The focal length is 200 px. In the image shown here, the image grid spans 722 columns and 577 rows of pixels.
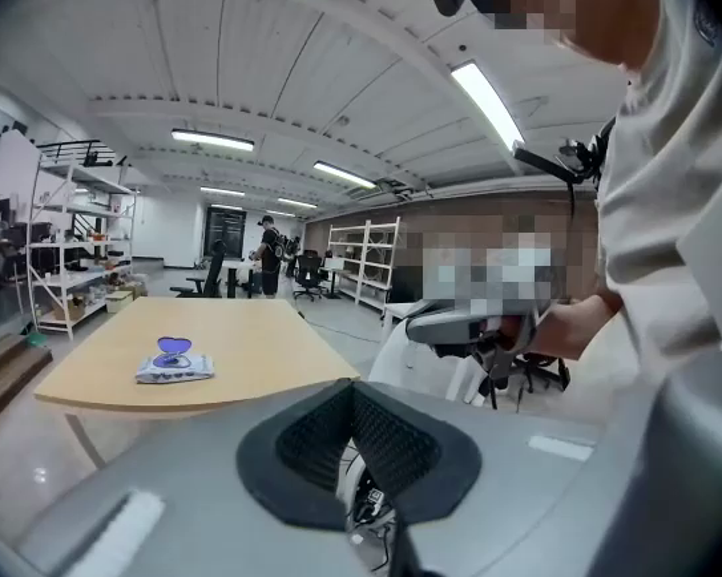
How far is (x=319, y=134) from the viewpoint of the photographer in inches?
102.79

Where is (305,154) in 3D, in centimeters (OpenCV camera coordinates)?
(-107.0, -264.0, 339.5)

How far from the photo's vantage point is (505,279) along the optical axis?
0.203 m

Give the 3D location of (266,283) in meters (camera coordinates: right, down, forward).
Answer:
(-1.669, -0.078, 3.318)

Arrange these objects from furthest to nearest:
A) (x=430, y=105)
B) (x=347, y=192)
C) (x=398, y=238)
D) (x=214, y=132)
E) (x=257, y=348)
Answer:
(x=347, y=192)
(x=398, y=238)
(x=214, y=132)
(x=430, y=105)
(x=257, y=348)

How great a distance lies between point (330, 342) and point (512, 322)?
8.953ft

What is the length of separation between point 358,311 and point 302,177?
360.3 cm

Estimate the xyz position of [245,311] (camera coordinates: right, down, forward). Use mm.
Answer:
(-693, 144, 1090)

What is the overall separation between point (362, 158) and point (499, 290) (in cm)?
373.8

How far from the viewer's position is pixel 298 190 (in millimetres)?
5335

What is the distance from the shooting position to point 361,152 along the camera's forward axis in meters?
3.084

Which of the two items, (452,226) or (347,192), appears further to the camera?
(347,192)

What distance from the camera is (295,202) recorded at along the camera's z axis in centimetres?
541.0

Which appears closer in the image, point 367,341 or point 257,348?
point 257,348

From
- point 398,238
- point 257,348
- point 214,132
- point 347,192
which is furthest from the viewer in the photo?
point 347,192

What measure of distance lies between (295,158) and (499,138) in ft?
11.864

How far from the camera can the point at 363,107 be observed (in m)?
1.925

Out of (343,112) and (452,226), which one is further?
(452,226)

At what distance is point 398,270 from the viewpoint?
398.0cm

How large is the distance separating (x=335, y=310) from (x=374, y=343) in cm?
155.0

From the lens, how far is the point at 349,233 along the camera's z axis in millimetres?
5579

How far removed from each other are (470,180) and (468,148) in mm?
1236

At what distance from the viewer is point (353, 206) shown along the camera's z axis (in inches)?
219.58
